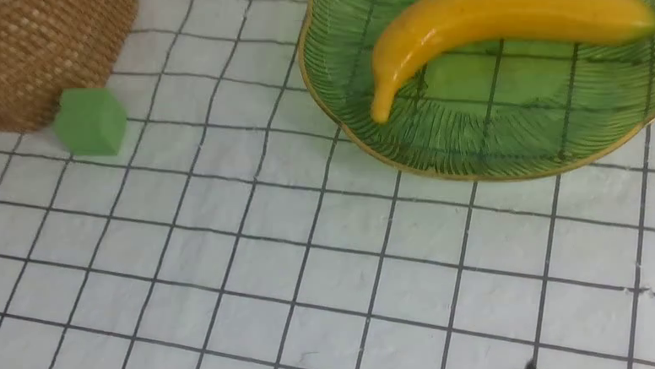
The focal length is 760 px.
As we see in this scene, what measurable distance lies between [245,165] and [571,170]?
0.703 feet

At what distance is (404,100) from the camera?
0.53 m

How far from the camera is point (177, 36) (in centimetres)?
60.3

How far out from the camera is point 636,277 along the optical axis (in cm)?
43.6

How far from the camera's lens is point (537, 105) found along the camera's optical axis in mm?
508

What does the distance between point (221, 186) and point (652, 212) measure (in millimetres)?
272

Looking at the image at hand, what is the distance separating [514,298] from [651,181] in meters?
0.11

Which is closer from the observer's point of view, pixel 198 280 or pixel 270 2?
pixel 198 280

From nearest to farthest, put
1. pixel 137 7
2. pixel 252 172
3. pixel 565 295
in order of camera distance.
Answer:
pixel 565 295 < pixel 252 172 < pixel 137 7

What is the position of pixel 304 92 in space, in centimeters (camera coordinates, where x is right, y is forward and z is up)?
(-1.7, 55.0, 6.5)

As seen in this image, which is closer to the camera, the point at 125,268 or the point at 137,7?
the point at 125,268

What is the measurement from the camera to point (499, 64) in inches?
20.91

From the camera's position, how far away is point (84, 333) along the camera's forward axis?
486 millimetres

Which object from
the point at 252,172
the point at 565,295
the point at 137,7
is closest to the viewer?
the point at 565,295

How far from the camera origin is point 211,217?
512mm

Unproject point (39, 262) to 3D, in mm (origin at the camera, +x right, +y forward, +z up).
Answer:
(-198, 520, -53)

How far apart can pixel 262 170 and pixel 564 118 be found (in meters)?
0.20

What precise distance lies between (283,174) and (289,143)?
0.03 meters

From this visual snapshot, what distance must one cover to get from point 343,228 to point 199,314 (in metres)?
0.11

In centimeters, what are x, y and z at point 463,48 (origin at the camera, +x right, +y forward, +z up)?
(9.4, 54.3, 9.4)

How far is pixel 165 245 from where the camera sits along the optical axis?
0.51m

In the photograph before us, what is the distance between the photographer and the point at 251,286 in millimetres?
480

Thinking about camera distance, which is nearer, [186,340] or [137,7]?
[186,340]
